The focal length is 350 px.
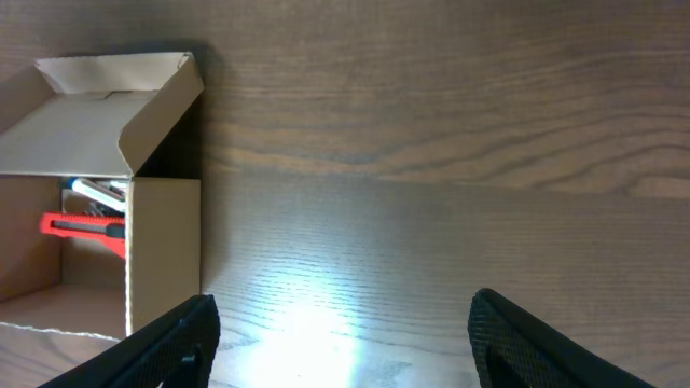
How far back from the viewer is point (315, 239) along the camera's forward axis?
0.359 m

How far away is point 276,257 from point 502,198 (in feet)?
0.755

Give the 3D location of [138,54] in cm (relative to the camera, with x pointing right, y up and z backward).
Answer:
(-21.0, 14.3, -35.8)

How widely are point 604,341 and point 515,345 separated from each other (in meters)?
0.327

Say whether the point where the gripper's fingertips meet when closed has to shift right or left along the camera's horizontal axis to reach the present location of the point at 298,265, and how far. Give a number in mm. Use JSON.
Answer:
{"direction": "left", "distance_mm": 45}

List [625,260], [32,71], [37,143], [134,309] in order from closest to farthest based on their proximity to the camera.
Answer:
[134,309] → [625,260] → [37,143] → [32,71]

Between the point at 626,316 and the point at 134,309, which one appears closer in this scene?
the point at 134,309

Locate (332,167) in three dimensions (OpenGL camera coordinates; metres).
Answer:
(-0.009, 0.025, -0.351)

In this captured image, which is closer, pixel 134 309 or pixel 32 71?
pixel 134 309

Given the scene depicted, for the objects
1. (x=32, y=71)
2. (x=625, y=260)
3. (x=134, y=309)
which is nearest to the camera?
(x=134, y=309)

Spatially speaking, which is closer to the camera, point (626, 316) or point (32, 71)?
point (626, 316)

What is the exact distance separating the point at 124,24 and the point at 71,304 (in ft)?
1.022

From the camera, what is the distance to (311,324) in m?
0.365

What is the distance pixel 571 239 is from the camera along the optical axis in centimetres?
31.1

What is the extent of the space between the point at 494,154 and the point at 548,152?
1.80 inches

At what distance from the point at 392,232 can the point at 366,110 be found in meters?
0.122

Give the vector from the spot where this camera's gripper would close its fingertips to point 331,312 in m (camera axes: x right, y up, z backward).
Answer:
(-0.010, -0.088, -0.265)

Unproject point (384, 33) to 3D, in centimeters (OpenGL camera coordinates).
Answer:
(4.1, 15.2, -33.4)

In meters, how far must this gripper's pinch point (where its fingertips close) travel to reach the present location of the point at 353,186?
0.257

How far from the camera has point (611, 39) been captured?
29.7cm

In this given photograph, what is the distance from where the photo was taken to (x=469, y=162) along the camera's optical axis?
32.5cm

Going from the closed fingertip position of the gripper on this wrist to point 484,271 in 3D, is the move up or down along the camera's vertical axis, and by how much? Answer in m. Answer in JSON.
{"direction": "down", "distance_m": 0.039}

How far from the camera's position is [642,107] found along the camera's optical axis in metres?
0.295

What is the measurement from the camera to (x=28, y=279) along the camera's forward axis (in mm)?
381

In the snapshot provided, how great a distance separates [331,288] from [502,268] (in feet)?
0.545

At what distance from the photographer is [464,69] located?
0.321 meters

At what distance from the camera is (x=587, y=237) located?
0.308 meters
